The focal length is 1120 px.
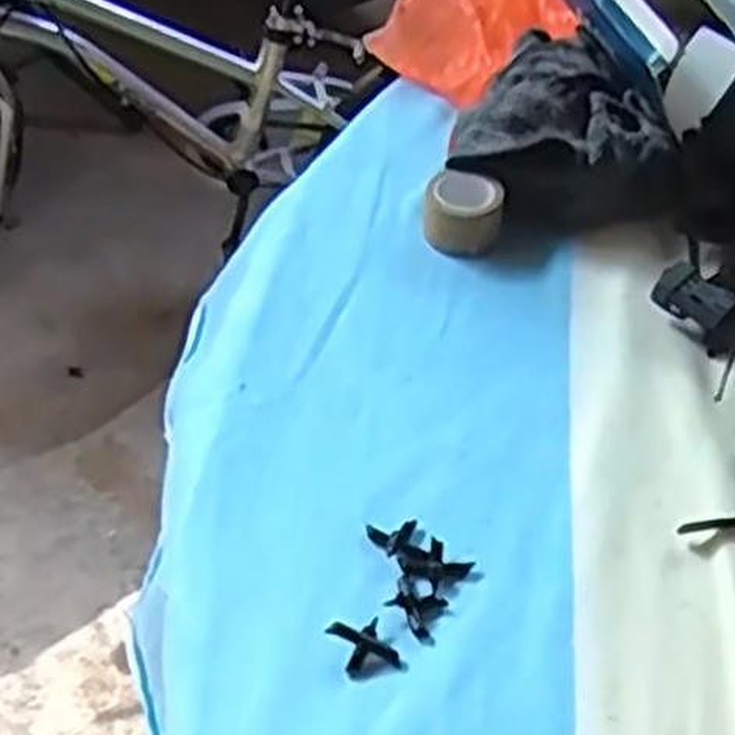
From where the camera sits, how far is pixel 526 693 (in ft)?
1.247

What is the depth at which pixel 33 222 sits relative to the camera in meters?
2.023

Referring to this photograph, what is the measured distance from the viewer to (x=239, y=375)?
1.606 feet

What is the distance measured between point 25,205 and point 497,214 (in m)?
1.679

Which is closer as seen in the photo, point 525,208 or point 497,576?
point 497,576

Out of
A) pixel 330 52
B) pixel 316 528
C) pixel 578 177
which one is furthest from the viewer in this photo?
pixel 330 52

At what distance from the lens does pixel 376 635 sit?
393mm

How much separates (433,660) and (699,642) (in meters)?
0.097

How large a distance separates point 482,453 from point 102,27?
1204 millimetres

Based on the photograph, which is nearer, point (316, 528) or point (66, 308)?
point (316, 528)

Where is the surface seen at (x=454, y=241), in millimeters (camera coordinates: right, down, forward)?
(42, -60, 545)

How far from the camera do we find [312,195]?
58.5 centimetres

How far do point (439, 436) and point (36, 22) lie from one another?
3.888 ft

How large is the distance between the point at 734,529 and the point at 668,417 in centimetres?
6.2

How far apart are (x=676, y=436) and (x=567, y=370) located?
0.059 metres

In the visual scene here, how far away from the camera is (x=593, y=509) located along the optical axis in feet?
1.422

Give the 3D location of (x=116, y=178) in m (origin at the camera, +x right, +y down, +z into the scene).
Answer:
(-0.453, -0.340, 2.111)

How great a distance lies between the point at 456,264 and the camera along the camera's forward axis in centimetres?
54.4

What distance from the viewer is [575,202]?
0.536 metres

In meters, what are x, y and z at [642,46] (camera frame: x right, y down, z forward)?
(0.126, -0.146, 0.517)

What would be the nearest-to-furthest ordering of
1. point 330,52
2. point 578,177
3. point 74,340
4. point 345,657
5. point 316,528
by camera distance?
point 345,657 → point 316,528 → point 578,177 → point 330,52 → point 74,340

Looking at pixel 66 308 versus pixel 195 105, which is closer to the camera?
pixel 195 105

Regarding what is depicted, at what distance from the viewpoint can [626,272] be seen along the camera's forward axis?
0.536m
